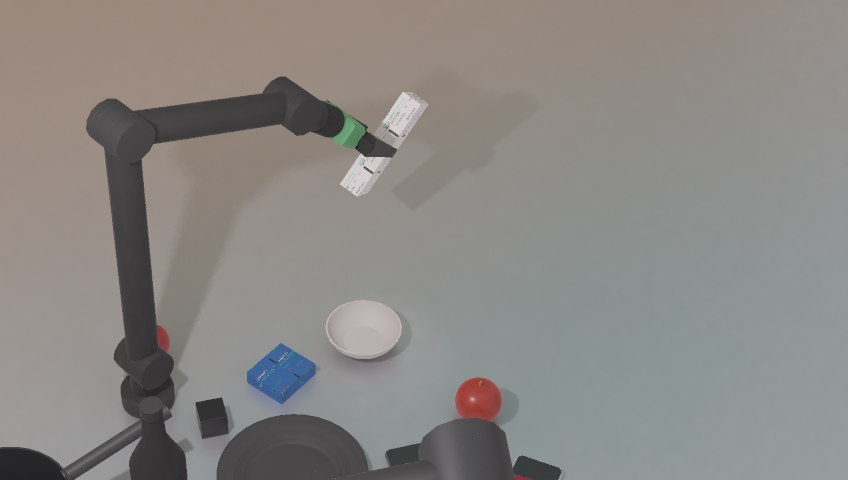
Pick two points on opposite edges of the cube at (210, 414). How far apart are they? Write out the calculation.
True size ~ 5.3 cm
Edges: (208, 400), (215, 435)
Size in pixels = sqrt((215 - 208)**2 + (435 - 400)**2) = 36 px
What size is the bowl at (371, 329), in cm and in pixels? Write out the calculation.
True size ~ 12.2 cm
Edges: (326, 329), (401, 329)
Size in pixels = 401 - 326 = 75 px
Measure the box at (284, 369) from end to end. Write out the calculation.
True size ~ 8.6 cm
Edges: (261, 390), (301, 355)
Size in pixels = sqrt((301 - 261)**2 + (390 - 355)**2) = 53 px
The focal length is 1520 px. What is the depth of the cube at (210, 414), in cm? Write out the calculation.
Depth = focal length * true size / size in pixels = 1520 * 5.3 / 36 = 223.8 cm
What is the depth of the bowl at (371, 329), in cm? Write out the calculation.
Depth = focal length * true size / size in pixels = 1520 * 12.2 / 75 = 247.3 cm
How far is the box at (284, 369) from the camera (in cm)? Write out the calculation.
Depth = focal length * true size / size in pixels = 1520 * 8.6 / 53 = 246.6 cm
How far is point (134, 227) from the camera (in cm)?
210.3
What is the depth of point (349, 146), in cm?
232.9
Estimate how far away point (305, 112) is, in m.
2.186
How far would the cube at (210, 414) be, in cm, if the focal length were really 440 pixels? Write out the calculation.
Depth = focal length * true size / size in pixels = 440 * 5.3 / 36 = 64.8 cm
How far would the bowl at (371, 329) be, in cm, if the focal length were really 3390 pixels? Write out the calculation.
Depth = focal length * true size / size in pixels = 3390 * 12.2 / 75 = 551.4 cm
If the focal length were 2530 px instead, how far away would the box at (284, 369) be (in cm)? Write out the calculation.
Depth = focal length * true size / size in pixels = 2530 * 8.6 / 53 = 410.5 cm
